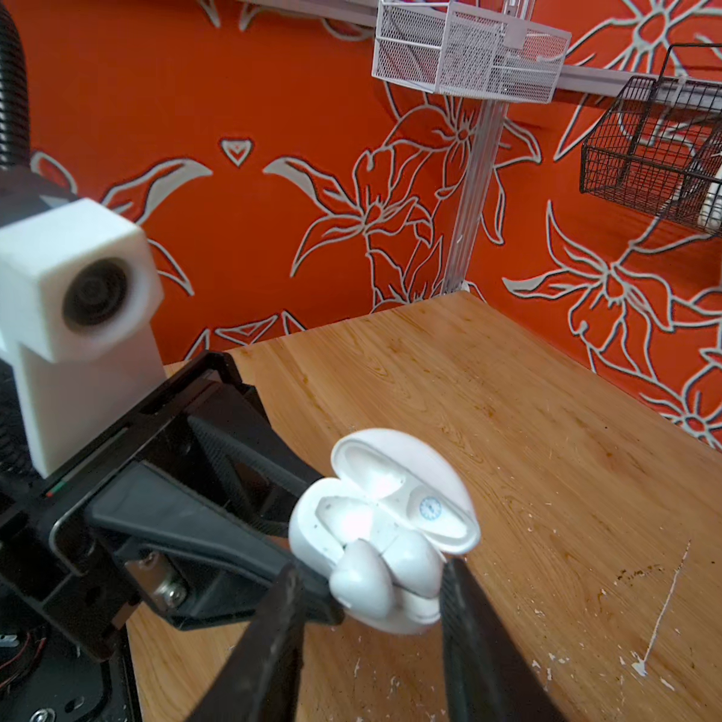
> Report the depth value at the glossy white earbud near x=360, y=577.
~10.1 centimetres
> Give the lateral move that would center the gripper on the charging case near x=396, y=492.
right: 0.8 centimetres
> How far ahead, along the approach direction, is the charging case near x=396, y=492 from the gripper fingers?
~2.7 centimetres
